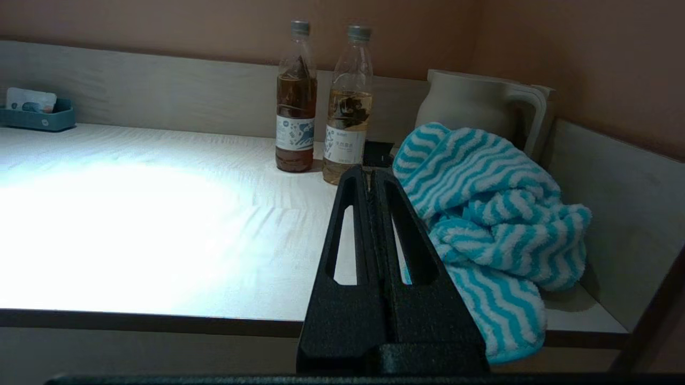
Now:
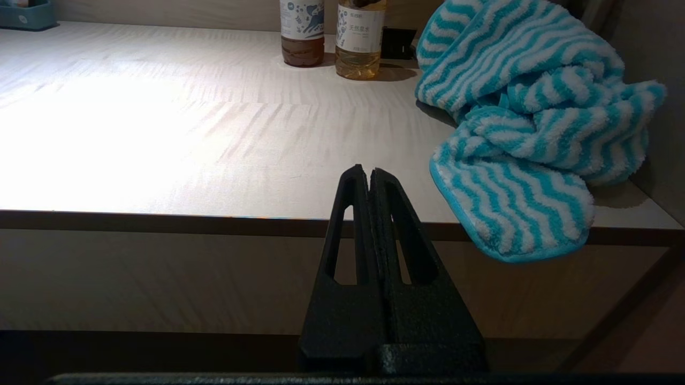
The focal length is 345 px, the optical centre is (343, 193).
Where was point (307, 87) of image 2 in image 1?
[296, 192]
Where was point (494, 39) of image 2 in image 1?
[456, 161]
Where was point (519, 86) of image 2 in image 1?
[477, 203]
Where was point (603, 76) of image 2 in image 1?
[543, 197]
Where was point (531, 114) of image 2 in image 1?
[489, 226]
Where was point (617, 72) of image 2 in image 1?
[555, 194]
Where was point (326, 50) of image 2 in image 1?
[315, 157]
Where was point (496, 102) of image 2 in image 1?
[461, 214]
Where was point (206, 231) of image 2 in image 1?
[198, 331]
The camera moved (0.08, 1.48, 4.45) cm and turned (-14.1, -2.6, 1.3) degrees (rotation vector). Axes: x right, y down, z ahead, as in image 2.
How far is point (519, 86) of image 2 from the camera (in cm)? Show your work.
Match in image 1: (477, 203)
Lens distortion: small
With the camera's turn undone = (477, 203) rotated by (14.1, 2.6, -1.3) degrees = (498, 113)
Parallax in y = 113 − 86 = 27 px
Pixels from centre = 113 − 193 = -80 px
Depth = (focal length × move down − pixels from centre × move ahead) ÷ parallax = (345 × 1.48 − (-80) × 4.45) ÷ 27 = (510.6 − (-356)) ÷ 27 = 866.6 ÷ 27 = 32.1 cm
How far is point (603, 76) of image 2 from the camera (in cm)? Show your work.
Match in image 1: (543, 197)
Lens distortion: small
With the camera's turn undone = (543, 197) rotated by (14.1, 2.6, -1.3) degrees = (570, 104)
Parallax in x = 570 − 603 = -33 px
Pixels from centre = 570 − 343 = 227 px
Depth = (focal length × move right − pixels from centre × move ahead) ÷ parallax = (345 × 0.08 − 227 × 4.45) ÷ (-33) = (27.6 − 1010.15) ÷ (-33) = -982.55 ÷ (-33) = 29.8 cm
